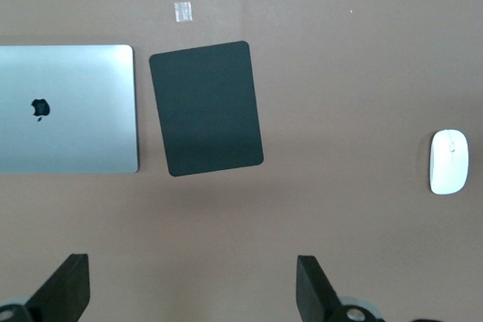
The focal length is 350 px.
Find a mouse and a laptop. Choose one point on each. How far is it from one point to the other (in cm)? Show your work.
Mouse: at (450, 154), depth ~ 57.9 cm
Laptop: at (35, 108), depth ~ 57.2 cm
Difference in the image plane ~ 68.7 cm
Depth difference = 57.9 - 57.2 = 0.7 cm
Straight-line distance = sqrt(difference in the image plane**2 + depth difference**2) = sqrt(68.7**2 + 0.7**2) = 68.7 cm
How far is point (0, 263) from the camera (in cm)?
63.5
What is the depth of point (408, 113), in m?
0.59
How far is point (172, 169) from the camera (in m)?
0.60
